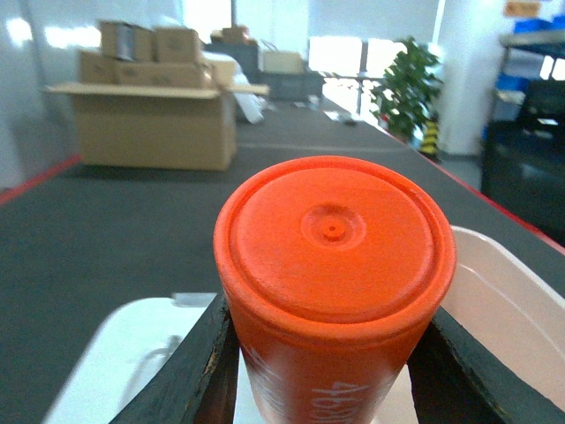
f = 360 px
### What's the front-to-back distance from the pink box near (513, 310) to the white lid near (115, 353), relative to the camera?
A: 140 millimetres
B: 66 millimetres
B

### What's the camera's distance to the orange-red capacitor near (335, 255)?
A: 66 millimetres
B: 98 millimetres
A

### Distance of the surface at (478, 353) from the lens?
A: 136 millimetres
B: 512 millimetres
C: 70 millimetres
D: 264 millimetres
C

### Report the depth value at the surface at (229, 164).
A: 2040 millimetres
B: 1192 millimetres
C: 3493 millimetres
B

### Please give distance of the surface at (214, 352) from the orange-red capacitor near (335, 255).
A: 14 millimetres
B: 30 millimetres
B

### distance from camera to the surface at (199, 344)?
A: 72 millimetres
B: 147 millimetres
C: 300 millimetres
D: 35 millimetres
A

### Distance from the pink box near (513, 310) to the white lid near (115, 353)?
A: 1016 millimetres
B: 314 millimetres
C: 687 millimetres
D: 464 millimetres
D

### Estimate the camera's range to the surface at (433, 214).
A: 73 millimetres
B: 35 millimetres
A

